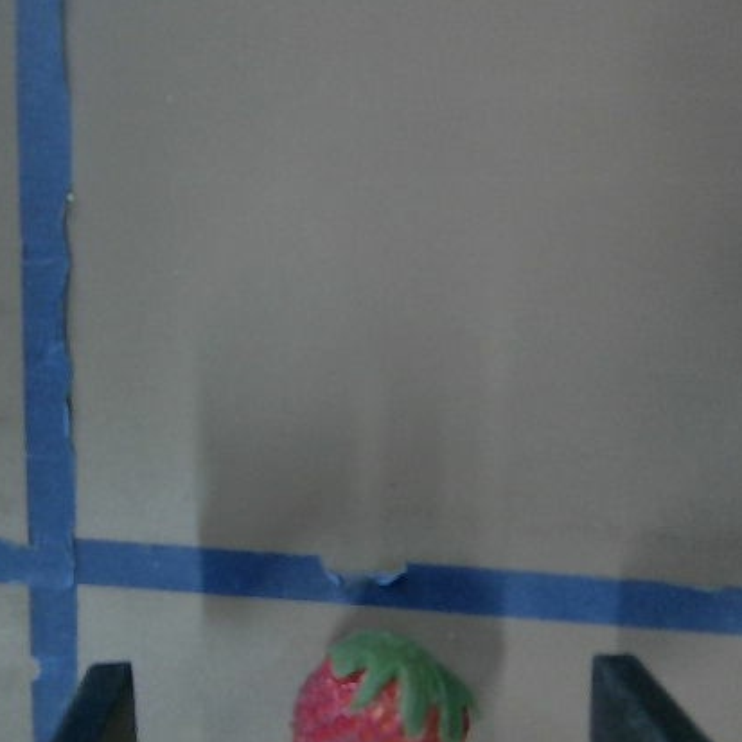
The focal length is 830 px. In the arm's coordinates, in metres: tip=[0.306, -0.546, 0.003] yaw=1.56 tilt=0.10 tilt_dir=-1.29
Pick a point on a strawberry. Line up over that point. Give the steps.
Strawberry: pixel (383, 714)
Where the gripper would land: (358, 685)
Error right in the picture ≈ 0.005 m
Error up in the picture ≈ 0.005 m (as if seen from straight overhead; perspective puts the point's pixel below the landing spot)
Picture right, in the arm's axes = (cos(yaw), sin(yaw)) = (cos(1.56), sin(1.56)) = (0.011, 1.000)
Picture up, in the arm's axes = (-sin(yaw), cos(yaw)) = (-1.000, 0.011)
Move = error right × picture right + error up × picture up = 0.005 × (0.011, 1.000) + 0.005 × (-1.000, 0.011) = (-0.005, 0.005) m
Target = tip + move = (0.306, -0.546) + (-0.005, 0.005) = (0.301, -0.541) m
Distance to move = √((-0.005)² + 0.005²) = 0.007 m
Already lined up (within 0.02 m)? 0.007 < 0.02, so yes
